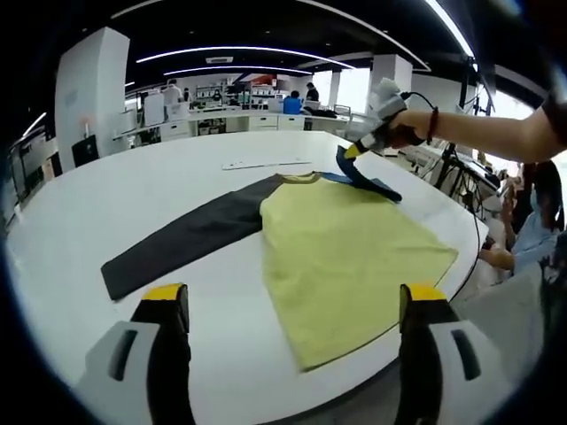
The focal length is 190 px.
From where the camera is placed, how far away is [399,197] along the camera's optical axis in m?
0.445

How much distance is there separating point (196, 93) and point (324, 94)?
4325 mm

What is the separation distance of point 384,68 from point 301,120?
2.860m

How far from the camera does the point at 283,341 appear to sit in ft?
0.542

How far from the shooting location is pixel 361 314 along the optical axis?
0.632 ft

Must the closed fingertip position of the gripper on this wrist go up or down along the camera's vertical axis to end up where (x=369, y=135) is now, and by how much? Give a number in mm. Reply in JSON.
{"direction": "up", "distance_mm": 196}

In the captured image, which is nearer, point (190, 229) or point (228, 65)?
point (190, 229)

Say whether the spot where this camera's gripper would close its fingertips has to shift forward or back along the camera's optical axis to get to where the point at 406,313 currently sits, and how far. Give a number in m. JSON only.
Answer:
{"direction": "back", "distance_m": 0.052}

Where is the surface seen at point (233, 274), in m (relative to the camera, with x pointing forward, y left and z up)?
(0.239, 0.080, -0.088)

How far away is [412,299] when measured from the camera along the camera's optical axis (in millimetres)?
75

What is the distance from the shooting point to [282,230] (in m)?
0.315

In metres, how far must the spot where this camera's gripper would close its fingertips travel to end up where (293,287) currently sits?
0.115

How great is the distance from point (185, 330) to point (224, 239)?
0.233 m

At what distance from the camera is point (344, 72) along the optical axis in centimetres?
465.9

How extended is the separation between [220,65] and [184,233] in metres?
6.612

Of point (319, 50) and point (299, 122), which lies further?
point (319, 50)

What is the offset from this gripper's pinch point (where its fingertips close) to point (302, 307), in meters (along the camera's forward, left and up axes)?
(0.079, -0.016, -0.067)

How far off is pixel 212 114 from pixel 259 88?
3.577 metres

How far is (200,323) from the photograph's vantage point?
0.168 metres

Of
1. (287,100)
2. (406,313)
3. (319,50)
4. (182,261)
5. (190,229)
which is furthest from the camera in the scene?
(319,50)

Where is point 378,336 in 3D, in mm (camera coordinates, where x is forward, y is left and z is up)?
(165, -102, -149)

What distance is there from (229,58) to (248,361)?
6471 millimetres

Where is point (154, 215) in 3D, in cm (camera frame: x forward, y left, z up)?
(33.3, 30.3, -1.2)

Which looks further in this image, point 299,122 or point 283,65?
point 283,65

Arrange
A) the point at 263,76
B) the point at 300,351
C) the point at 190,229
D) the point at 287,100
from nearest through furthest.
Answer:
the point at 300,351
the point at 190,229
the point at 287,100
the point at 263,76

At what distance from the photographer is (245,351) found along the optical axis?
0.490 feet

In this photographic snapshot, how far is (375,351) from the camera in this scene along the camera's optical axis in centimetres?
14.9
